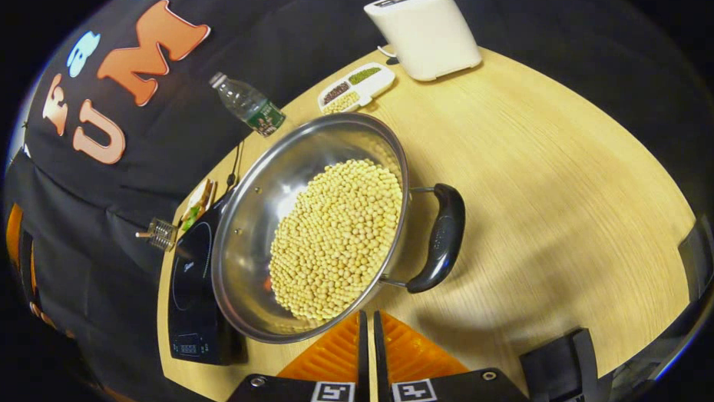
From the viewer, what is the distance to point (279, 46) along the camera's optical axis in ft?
1.718

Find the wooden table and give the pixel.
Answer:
[545, 181]

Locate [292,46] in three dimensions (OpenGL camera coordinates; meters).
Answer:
(-0.180, 0.482, -0.533)

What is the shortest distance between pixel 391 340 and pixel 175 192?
973 millimetres

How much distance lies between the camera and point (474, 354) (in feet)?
0.419

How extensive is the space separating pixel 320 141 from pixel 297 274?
172 millimetres

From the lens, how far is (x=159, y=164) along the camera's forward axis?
2.136 feet

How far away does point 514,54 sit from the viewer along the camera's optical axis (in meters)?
0.508

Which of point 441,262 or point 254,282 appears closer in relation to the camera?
point 441,262

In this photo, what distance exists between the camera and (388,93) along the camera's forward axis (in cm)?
36.3

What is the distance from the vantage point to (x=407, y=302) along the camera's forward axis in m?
0.181

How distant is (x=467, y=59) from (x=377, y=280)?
1.112 ft

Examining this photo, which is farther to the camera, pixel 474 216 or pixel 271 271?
pixel 271 271

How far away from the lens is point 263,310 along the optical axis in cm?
21.9

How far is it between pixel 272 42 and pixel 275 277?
653mm

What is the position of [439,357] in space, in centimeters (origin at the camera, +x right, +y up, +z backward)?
(3.6, -7.7, -8.3)

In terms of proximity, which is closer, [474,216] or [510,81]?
[474,216]

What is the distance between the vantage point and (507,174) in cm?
18.8
